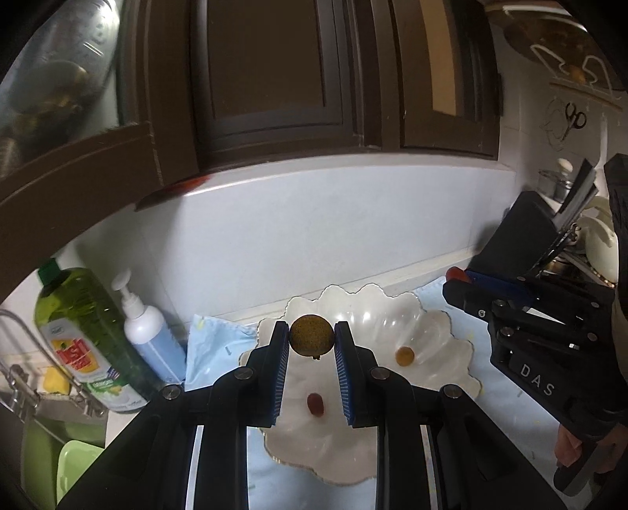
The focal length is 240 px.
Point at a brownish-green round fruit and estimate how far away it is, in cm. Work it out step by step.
Location: (310, 332)
Endpoints: (312, 314), (312, 357)
Apparent size = 357 − 314 = 43 px
Physical size ≈ 2.1 cm
Distance from the camera = focal length × physical size ÷ apparent size = 240 × 2.1 ÷ 43 = 11.7 cm
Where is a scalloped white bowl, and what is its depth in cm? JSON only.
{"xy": [341, 454], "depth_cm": 19.8}
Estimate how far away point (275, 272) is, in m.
0.337
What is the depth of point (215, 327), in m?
0.322
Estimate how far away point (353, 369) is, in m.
0.080
